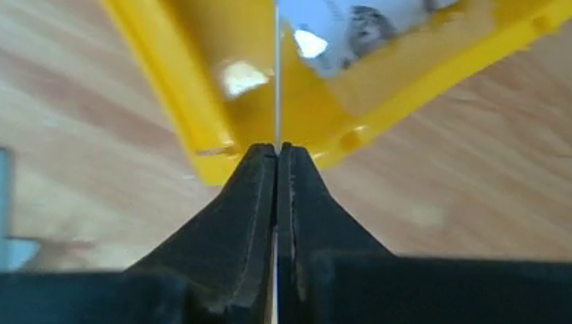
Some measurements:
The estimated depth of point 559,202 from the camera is 35.0 cm.
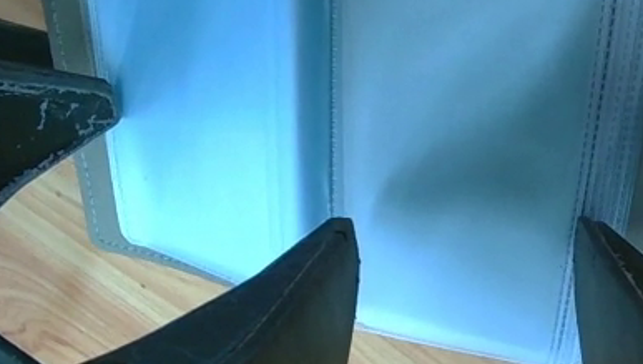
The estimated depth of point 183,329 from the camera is 9.5 cm.
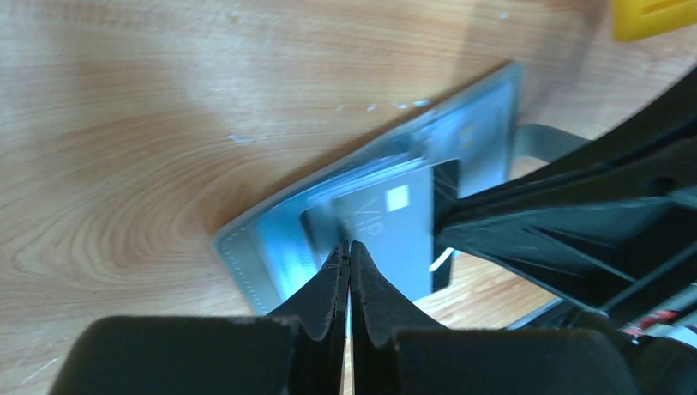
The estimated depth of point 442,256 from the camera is 17.9 cm.
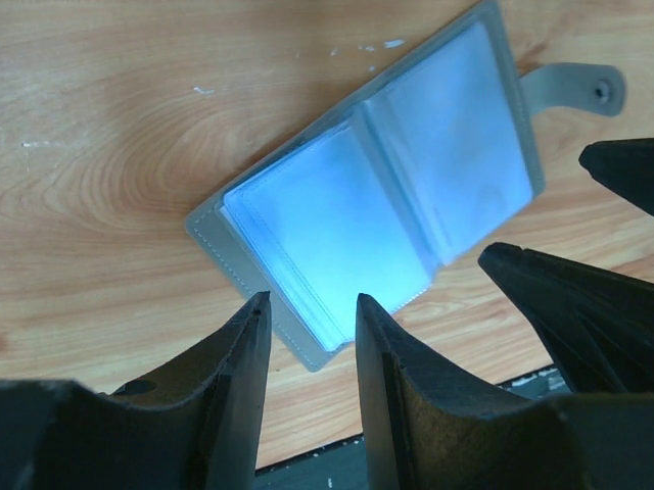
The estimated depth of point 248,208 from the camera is 17.3 cm.
